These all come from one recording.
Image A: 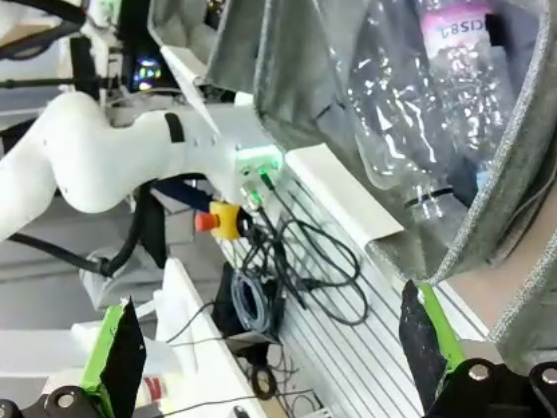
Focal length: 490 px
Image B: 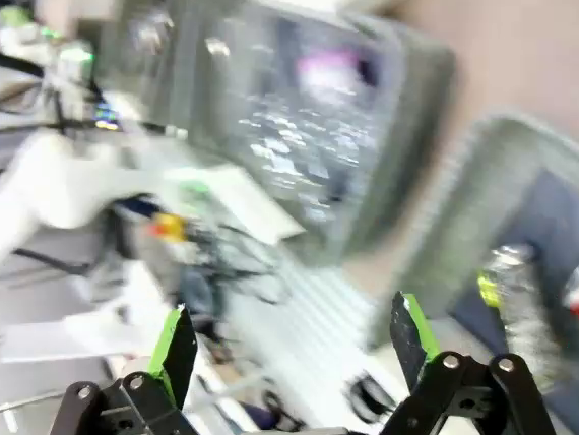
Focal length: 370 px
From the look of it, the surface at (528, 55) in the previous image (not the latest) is 12.5 inches from the camera.
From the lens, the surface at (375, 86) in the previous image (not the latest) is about 17.8 inches away.
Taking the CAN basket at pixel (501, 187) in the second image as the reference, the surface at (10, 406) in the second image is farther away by 58.0 inches.
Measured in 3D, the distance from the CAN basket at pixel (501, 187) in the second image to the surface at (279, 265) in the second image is 20.4 inches.
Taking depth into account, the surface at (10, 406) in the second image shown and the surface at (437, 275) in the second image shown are 107.3 inches apart.
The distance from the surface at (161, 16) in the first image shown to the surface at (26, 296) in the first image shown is 101.2 inches.
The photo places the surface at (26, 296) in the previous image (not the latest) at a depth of 107.0 inches.
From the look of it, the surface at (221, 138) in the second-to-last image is 31.9 inches from the camera.
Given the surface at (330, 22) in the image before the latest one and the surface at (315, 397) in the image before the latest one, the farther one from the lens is the surface at (315, 397) in the image before the latest one.
